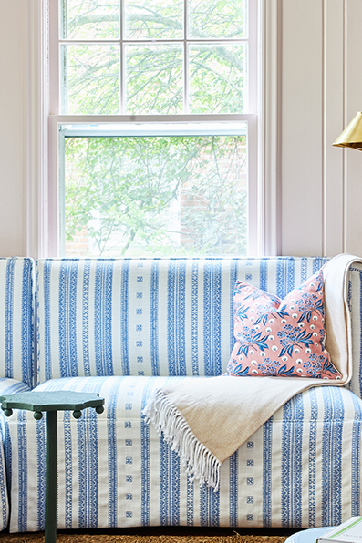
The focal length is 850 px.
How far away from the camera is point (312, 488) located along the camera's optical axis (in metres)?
2.97

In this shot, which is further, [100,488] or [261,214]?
[261,214]

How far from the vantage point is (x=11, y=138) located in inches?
154

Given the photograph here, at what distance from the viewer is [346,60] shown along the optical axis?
376 centimetres

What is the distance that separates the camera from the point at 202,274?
358 cm

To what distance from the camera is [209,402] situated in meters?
3.00

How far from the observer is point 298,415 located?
296 cm

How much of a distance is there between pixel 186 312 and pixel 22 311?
686 mm

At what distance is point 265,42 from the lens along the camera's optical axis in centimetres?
378

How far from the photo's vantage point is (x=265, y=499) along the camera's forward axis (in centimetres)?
299

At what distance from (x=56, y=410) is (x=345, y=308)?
123 centimetres

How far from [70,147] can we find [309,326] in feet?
4.82

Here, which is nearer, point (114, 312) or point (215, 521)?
point (215, 521)

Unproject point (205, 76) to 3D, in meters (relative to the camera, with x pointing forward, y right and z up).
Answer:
(3.93, 0.11, 0.89)

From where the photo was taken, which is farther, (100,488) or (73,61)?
(73,61)

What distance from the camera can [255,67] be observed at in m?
3.88

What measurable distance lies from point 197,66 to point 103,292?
115 cm

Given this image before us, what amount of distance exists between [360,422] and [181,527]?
0.79 metres

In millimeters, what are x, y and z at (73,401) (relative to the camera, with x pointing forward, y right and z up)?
(2486, -309, -376)

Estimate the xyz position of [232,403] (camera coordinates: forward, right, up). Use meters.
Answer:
(2.98, 0.18, -0.46)

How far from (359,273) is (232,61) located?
1283mm
